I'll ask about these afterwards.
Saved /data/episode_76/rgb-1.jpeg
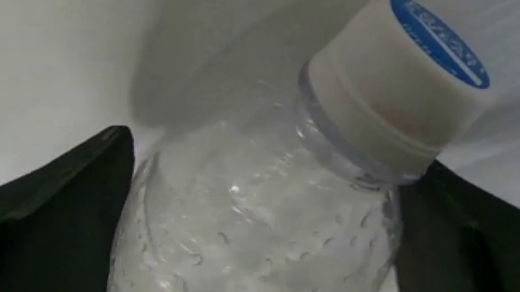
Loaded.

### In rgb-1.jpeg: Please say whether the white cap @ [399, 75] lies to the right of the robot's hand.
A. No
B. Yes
B. Yes

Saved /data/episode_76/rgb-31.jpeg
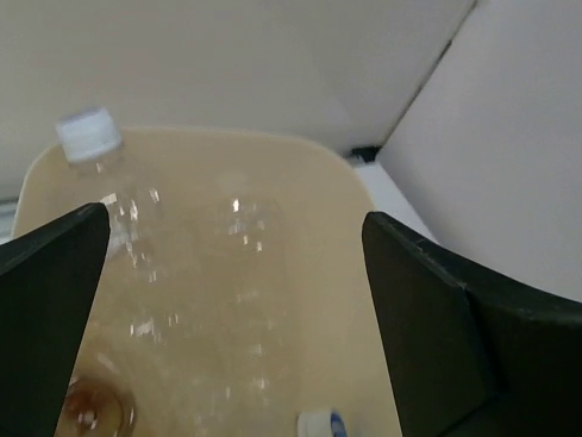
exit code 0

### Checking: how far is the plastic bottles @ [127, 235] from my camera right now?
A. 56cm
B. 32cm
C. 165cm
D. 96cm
B. 32cm

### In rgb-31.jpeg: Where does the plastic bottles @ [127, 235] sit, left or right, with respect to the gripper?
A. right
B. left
B. left

